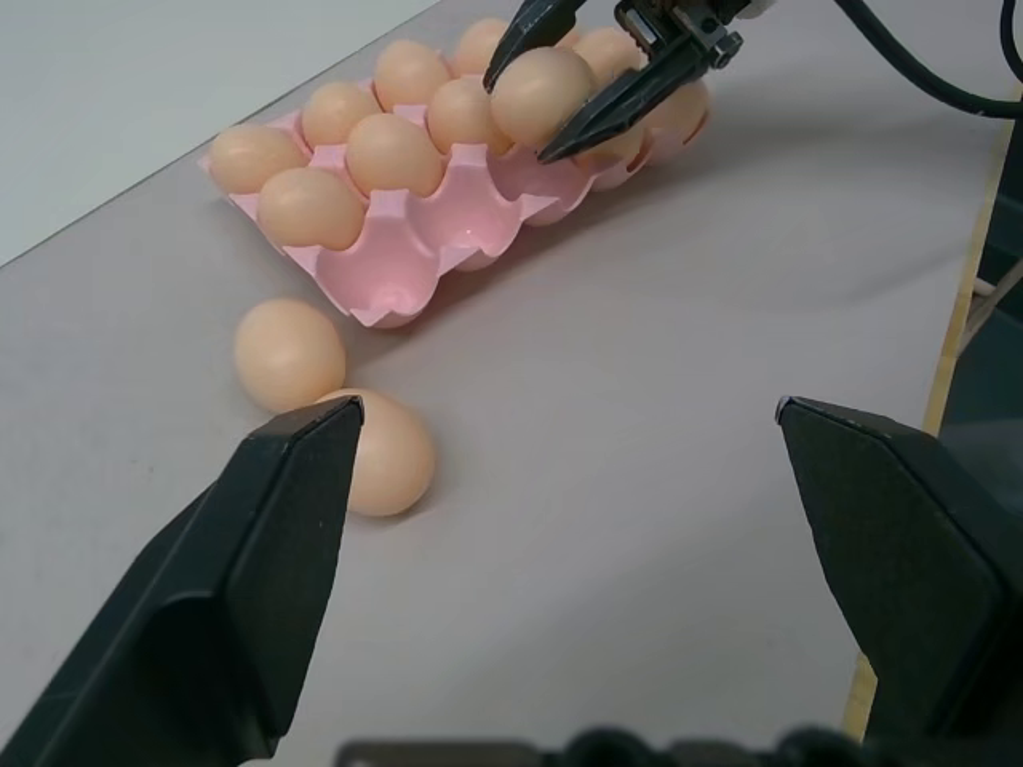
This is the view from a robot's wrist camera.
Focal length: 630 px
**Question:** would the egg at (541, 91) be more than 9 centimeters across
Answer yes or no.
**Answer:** No

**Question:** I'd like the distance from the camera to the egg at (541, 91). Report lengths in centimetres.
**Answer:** 25.5

